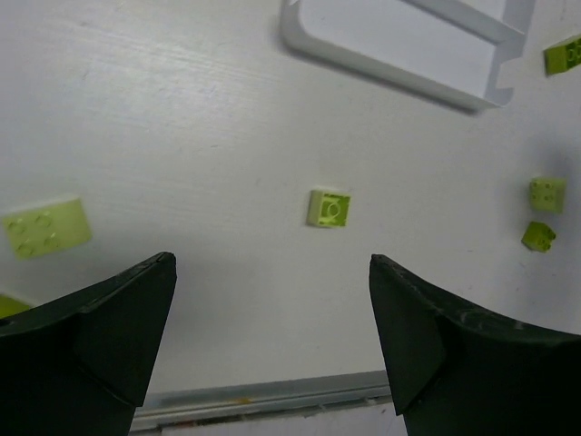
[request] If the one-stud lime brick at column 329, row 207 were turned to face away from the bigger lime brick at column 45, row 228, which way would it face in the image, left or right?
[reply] right
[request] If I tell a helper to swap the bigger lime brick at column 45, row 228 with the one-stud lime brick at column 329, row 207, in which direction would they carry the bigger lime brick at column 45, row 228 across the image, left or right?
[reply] right
